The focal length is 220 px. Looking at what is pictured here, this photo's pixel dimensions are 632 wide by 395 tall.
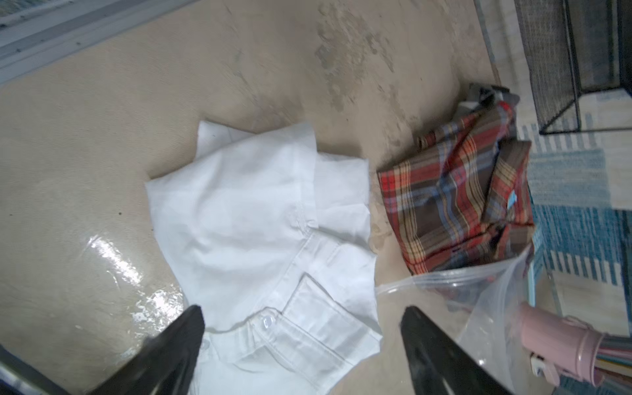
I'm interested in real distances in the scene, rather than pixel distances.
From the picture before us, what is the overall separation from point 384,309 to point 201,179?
30.6cm

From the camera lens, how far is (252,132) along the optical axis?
0.773ft

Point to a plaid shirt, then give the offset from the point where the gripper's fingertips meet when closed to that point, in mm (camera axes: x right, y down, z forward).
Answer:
(454, 201), offset (205, -39, 217)

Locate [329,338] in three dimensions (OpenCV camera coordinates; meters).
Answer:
(0.022, 0.154, 0.249)

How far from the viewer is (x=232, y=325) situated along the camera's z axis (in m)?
0.221

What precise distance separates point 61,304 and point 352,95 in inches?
13.64

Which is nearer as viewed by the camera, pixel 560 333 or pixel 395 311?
pixel 395 311

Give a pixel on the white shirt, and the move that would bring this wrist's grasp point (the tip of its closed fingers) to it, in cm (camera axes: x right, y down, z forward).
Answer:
(260, 222), offset (-4.8, -2.3, 12.2)

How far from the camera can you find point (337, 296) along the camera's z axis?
0.827ft

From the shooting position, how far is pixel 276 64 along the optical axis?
9.53 inches

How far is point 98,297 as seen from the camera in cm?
19.0

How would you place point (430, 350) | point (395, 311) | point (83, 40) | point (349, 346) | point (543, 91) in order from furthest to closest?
point (543, 91), point (395, 311), point (349, 346), point (83, 40), point (430, 350)

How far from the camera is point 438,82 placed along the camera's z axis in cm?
35.6

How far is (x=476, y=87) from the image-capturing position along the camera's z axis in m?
0.358

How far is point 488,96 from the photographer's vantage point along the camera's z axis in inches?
13.66

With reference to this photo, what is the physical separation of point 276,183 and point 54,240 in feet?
0.598

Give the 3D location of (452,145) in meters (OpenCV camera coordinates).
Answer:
(0.199, -0.061, 0.307)

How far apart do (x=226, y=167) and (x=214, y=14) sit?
14.1cm

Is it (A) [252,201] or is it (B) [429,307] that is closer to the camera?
(A) [252,201]
